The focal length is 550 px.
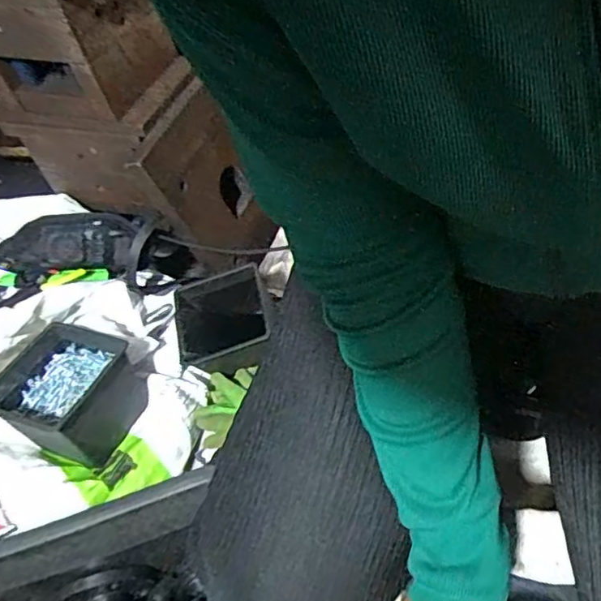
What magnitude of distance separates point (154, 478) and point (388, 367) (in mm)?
515

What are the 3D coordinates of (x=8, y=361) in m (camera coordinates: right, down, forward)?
(-0.348, 0.066, 0.776)

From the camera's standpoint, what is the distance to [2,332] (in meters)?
0.749

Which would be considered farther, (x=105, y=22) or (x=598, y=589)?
(x=105, y=22)

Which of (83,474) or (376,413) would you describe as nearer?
(376,413)

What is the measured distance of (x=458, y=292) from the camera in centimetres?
36.6

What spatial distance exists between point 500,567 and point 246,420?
0.205 m

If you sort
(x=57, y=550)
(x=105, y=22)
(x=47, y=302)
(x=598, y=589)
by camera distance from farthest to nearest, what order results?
(x=47, y=302) → (x=105, y=22) → (x=57, y=550) → (x=598, y=589)

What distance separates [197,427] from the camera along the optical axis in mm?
837

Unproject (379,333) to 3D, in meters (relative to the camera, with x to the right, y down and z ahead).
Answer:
(0.054, 0.020, 0.354)

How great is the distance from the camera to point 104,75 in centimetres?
72.9

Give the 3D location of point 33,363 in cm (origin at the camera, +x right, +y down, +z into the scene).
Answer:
(-32.1, 7.0, 77.9)

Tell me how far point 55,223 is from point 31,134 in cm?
13.5

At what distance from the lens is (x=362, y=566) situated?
1.275 ft

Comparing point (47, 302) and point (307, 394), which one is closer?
point (307, 394)

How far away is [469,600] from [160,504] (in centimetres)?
31.1

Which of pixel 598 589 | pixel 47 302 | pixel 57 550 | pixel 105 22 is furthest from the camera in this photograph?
pixel 47 302

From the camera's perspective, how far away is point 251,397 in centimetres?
45.8

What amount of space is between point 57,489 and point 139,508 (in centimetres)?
23.5

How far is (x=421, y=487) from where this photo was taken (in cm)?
37.5

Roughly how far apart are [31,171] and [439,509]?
121.4cm

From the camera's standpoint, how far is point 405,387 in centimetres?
36.0

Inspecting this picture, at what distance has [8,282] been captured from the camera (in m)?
0.817
